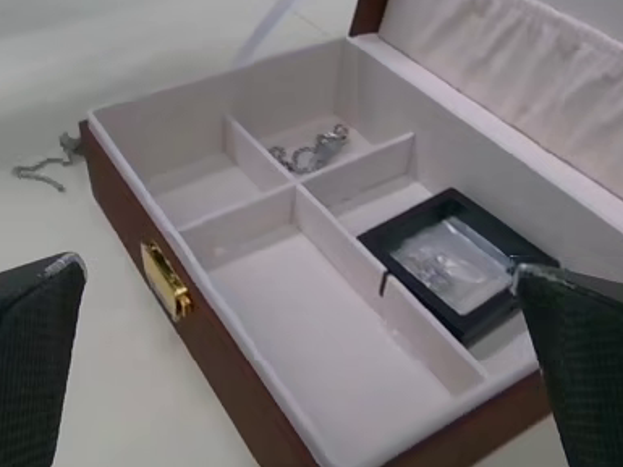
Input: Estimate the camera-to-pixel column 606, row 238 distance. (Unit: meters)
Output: 0.279 meters
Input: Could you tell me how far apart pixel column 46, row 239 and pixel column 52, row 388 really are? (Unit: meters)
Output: 0.261 meters
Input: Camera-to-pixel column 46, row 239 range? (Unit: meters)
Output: 0.323 meters
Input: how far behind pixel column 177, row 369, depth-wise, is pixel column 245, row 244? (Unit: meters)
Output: 0.044 meters
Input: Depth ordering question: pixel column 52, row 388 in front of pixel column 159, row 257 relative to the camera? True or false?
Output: true
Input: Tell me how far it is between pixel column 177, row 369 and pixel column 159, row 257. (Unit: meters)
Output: 0.054 meters
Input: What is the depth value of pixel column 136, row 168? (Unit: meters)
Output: 0.342 meters
